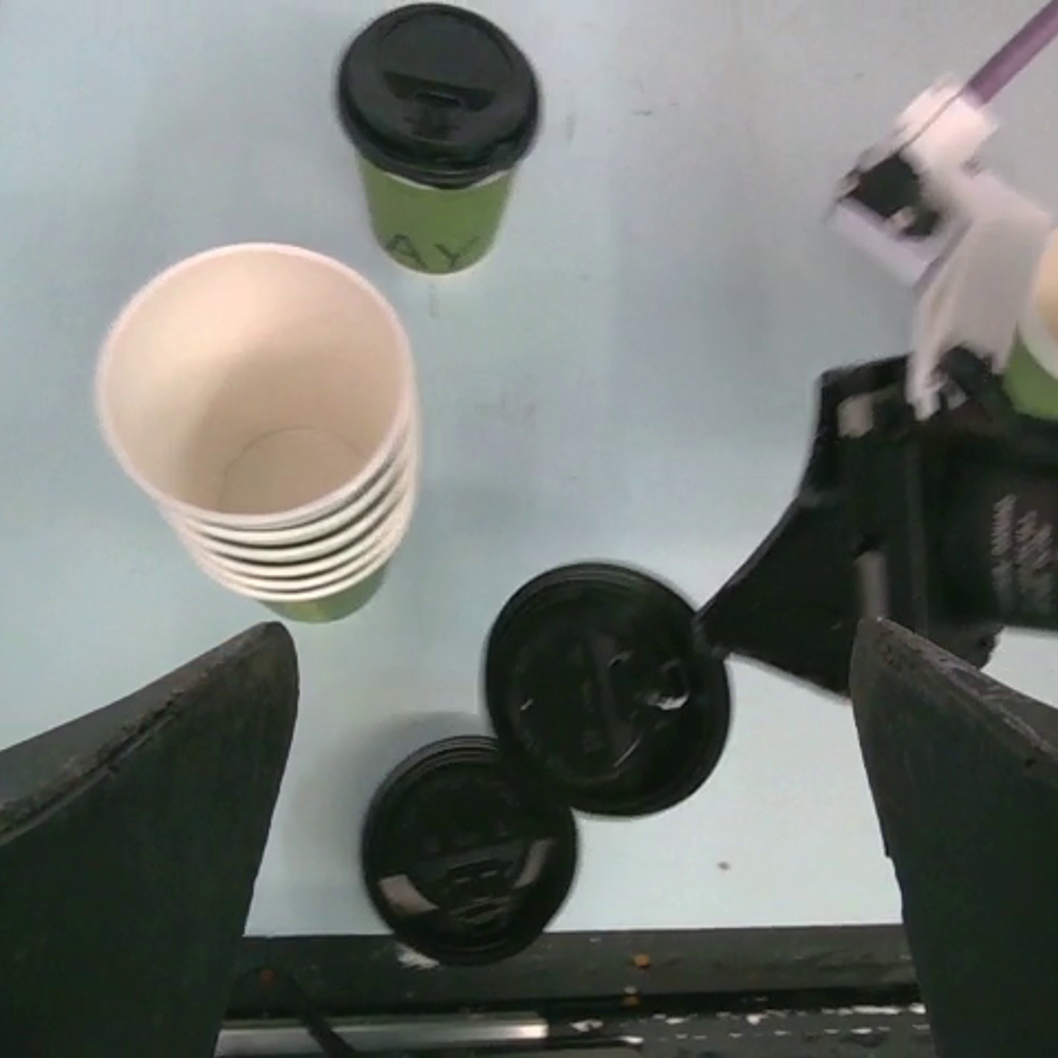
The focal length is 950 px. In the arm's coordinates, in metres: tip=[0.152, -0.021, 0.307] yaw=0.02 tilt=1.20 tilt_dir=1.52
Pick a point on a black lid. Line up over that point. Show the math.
Black lid: at (437, 87)
Going straight down, the gripper lands at: (475, 769)
Offset right in the image: about -0.029 m
Offset up in the image: about 0.274 m
Image right, in the arm's axes = (cos(yaw), sin(yaw)) = (cos(0.02), sin(0.02)) = (1.000, 0.020)
Image up, in the arm's axes = (-sin(yaw), cos(yaw)) = (-0.020, 1.000)
Move = offset right * image right + offset up * image up = -0.029 * (1.000, 0.020) + 0.274 * (-0.020, 1.000) = (-0.034, 0.273) m
Target = tip + move = (0.152, -0.021) + (-0.034, 0.273) = (0.118, 0.252) m
Length of the move = sqrt((-0.034)^2 + 0.273^2) = 0.275 m
Lined up to begin with (within 0.02 m)? 0.275 >= 0.02, so no
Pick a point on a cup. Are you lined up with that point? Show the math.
Cup: at (256, 369)
Going straight down, the gripper lands at: (475, 769)
Offset right in the image: about -0.085 m
Offset up in the image: about 0.127 m
Image right, in the arm's axes = (cos(yaw), sin(yaw)) = (cos(0.02), sin(0.02)) = (1.000, 0.020)
Image up, in the arm's axes = (-sin(yaw), cos(yaw)) = (-0.020, 1.000)
Move = offset right * image right + offset up * image up = -0.085 * (1.000, 0.020) + 0.127 * (-0.020, 1.000) = (-0.088, 0.125) m
Target = tip + move = (0.152, -0.021) + (-0.088, 0.125) = (0.064, 0.104) m
Length of the move = sqrt((-0.088)^2 + 0.125^2) = 0.153 m
Lined up (within 0.02 m)? 0.153 >= 0.02, so no
